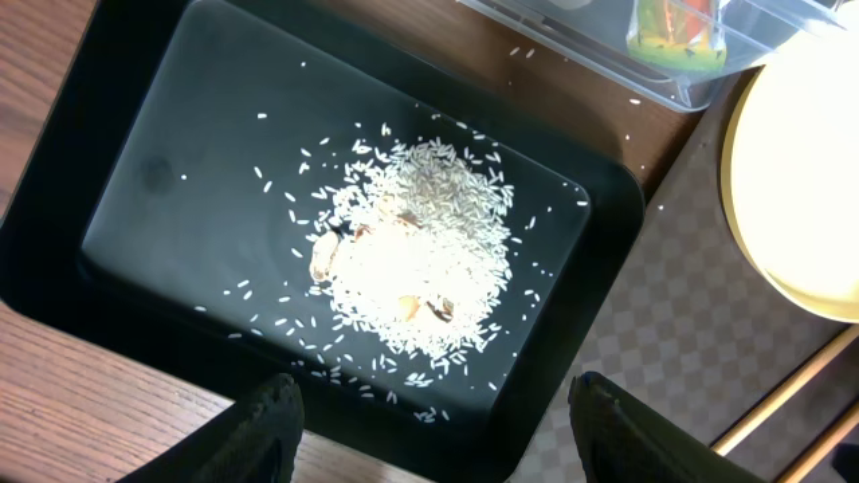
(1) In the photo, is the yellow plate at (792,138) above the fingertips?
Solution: yes
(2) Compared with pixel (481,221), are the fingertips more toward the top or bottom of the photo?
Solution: bottom
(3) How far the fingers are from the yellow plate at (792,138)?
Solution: 29.0 cm
